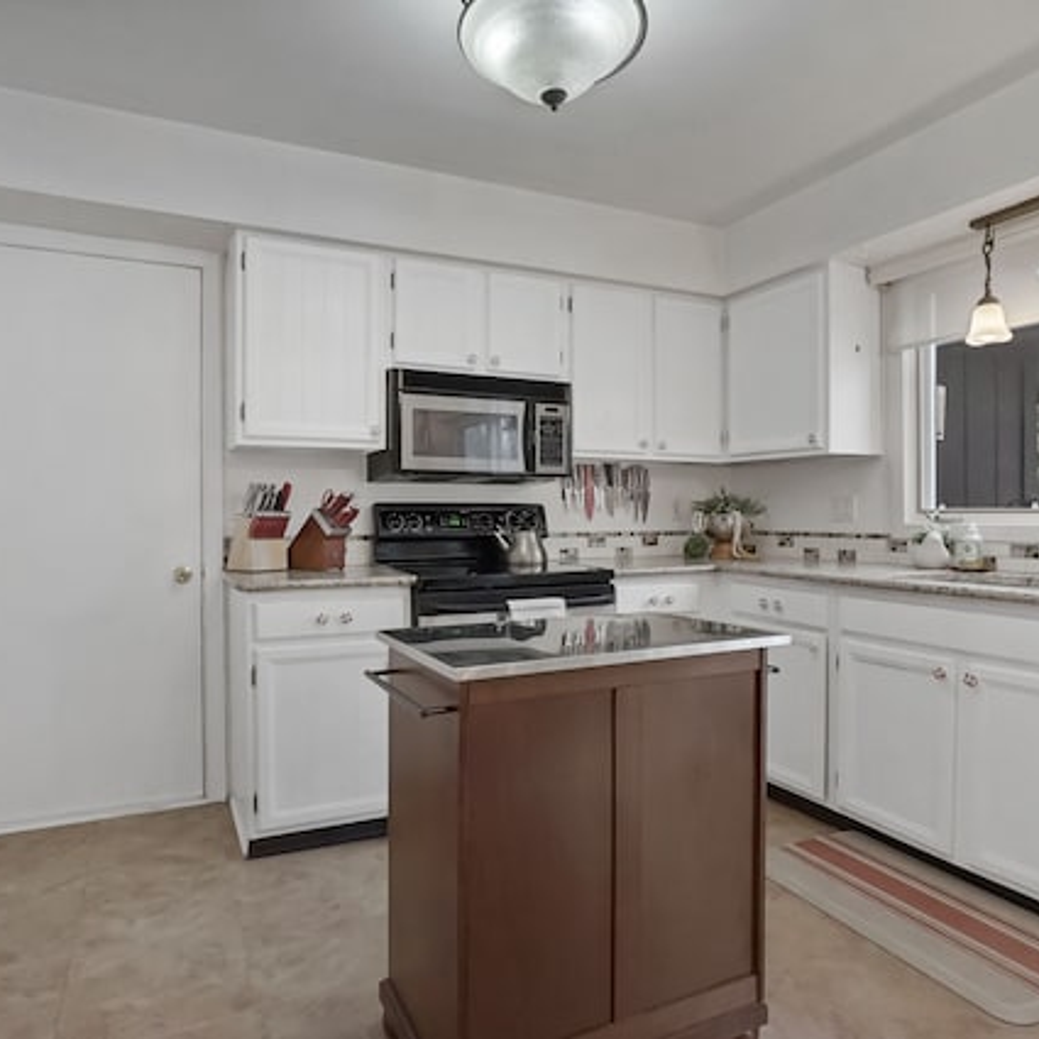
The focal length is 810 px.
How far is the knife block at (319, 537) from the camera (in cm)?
318.2
